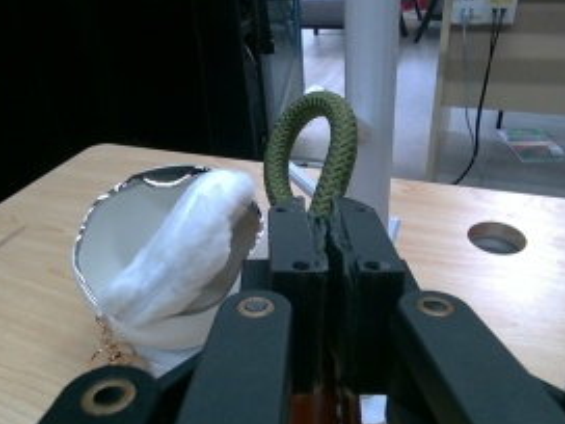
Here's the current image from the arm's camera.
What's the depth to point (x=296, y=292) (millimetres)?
roughly 80 millimetres
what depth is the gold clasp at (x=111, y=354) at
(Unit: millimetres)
roughly 337 millimetres
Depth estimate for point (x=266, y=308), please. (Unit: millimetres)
roughly 72 millimetres
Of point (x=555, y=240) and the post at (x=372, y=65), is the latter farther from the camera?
no
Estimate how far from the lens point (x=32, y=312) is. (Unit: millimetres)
roughly 381 millimetres
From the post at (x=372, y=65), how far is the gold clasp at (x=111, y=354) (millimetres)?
roughly 284 millimetres
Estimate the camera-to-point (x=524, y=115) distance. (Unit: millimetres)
roughly 2062 millimetres
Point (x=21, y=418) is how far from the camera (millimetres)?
roughly 298 millimetres
